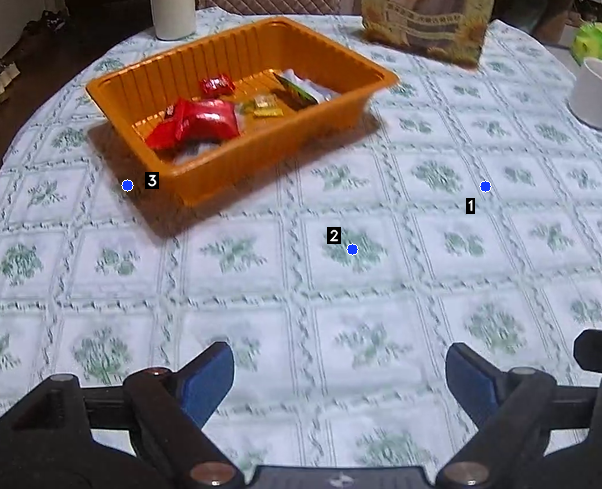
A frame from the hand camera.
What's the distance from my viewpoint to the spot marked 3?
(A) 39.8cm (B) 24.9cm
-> (A) 39.8cm
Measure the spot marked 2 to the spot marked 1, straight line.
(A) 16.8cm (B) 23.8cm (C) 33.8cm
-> (A) 16.8cm
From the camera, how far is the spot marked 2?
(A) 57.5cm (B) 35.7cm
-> (B) 35.7cm
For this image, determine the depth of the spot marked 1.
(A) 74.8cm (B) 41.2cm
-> (B) 41.2cm
